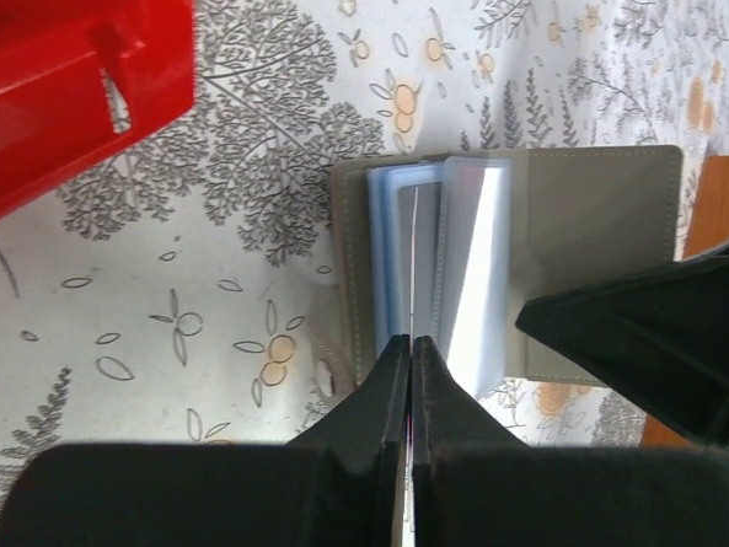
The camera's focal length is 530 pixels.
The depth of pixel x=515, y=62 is 9.0 in.
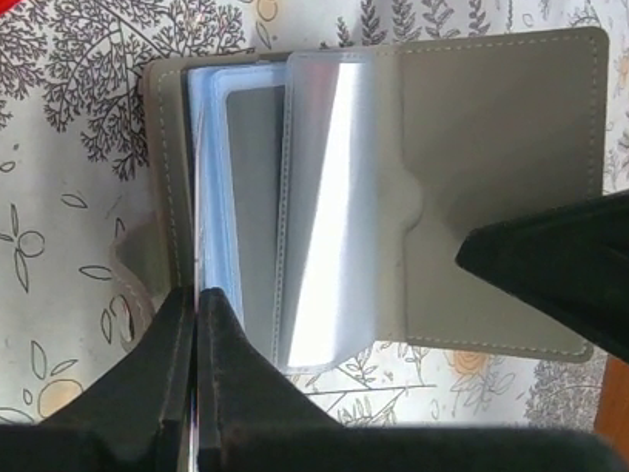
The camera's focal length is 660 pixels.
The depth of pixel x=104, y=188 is 6.4 in.
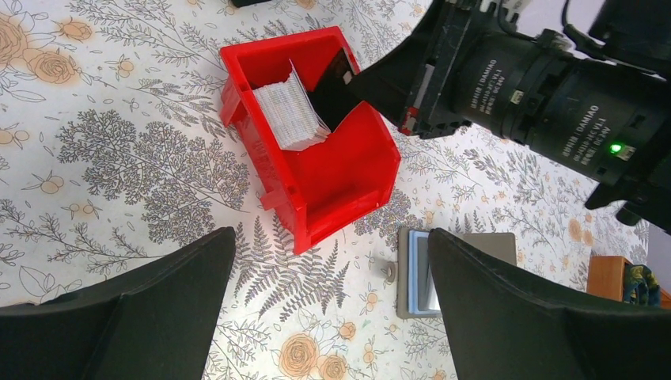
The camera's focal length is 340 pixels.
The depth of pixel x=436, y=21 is 8.7 in.
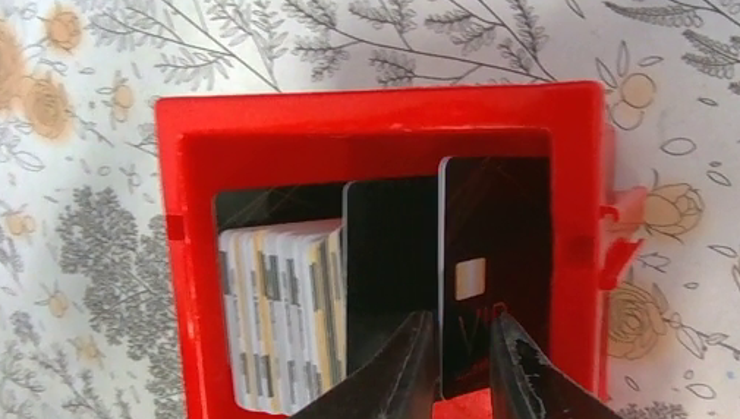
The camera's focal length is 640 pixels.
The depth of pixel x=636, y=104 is 7.4 in.
